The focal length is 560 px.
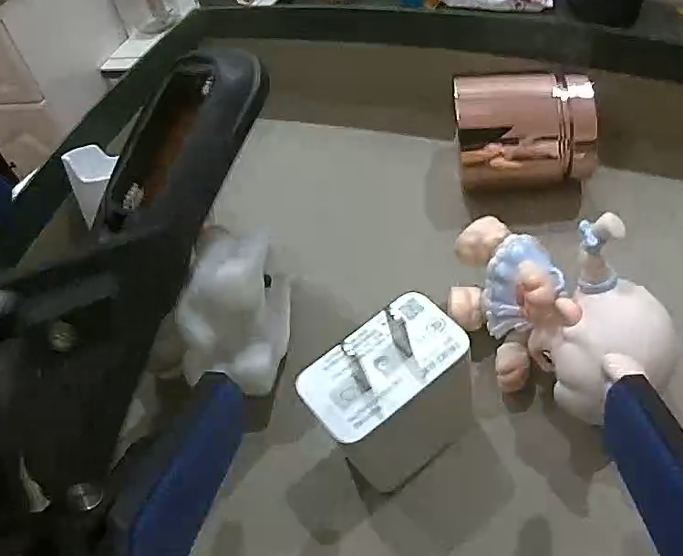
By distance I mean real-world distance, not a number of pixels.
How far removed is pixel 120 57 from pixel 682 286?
1.05 m

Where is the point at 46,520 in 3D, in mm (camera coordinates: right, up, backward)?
(-46, -38, -73)

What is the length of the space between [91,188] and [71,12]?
0.90 meters

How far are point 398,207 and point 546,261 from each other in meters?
0.08

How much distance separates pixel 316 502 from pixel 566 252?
0.12 m

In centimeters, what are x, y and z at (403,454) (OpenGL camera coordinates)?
(1.5, -4.6, -14.2)

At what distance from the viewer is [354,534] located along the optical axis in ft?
0.50

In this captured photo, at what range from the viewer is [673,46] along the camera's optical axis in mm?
173

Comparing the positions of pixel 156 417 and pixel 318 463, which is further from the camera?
pixel 156 417

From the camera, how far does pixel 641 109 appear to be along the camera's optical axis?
19.5 centimetres

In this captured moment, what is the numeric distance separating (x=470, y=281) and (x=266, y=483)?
0.10 m

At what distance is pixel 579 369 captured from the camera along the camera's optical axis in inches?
5.11

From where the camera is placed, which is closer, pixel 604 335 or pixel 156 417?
pixel 604 335

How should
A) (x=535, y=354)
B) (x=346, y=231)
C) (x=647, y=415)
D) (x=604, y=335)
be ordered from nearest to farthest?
(x=647, y=415) → (x=604, y=335) → (x=535, y=354) → (x=346, y=231)

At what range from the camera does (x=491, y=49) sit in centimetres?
21.0

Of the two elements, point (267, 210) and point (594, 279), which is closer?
point (594, 279)

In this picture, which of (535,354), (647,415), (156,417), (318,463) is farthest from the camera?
(156,417)

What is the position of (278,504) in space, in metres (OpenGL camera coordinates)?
(-0.021, -0.070, -0.164)

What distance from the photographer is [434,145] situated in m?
0.24

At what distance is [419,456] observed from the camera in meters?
0.15

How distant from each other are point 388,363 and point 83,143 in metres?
0.17

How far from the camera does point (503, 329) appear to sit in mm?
163

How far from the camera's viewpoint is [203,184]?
14.9cm
